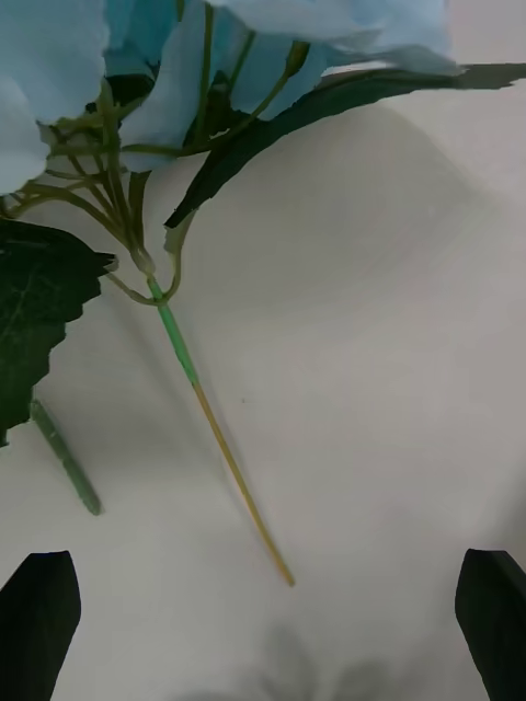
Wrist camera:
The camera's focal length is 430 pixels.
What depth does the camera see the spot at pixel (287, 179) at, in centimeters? about 15.3 cm
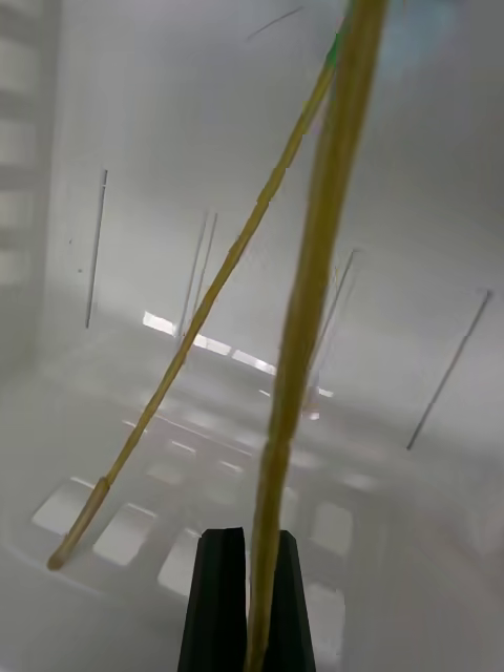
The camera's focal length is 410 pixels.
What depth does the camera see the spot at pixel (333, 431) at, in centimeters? about 18.3 cm
